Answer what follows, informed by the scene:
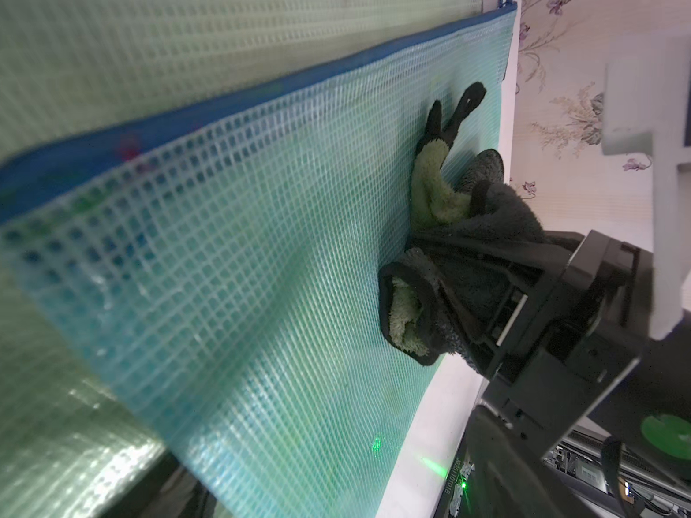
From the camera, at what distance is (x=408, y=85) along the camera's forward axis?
0.13 metres

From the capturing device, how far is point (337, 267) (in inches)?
4.71

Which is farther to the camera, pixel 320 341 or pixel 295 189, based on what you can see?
pixel 320 341

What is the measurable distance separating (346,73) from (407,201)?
0.262 ft

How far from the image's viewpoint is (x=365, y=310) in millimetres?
148

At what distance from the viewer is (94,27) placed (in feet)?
0.17

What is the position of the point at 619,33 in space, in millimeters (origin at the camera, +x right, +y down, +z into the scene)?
(315, -243, 328)

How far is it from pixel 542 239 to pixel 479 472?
4.15 inches

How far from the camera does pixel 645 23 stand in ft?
1.03

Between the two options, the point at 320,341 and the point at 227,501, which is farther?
the point at 320,341

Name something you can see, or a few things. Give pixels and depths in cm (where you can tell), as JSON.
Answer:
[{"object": "mesh", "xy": [252, 267]}, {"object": "dark grey cloth", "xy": [494, 230], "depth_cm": 14.6}]

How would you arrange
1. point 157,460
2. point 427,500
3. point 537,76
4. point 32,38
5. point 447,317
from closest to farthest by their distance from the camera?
point 32,38, point 157,460, point 447,317, point 427,500, point 537,76

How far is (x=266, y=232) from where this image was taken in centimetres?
8.8

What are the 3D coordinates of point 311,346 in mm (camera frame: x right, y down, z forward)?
(-13, 32, 117)

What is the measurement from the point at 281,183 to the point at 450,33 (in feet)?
0.45

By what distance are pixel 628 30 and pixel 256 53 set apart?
1.531 ft

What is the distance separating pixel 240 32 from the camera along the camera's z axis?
0.07 m

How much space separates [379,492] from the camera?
0.21 m
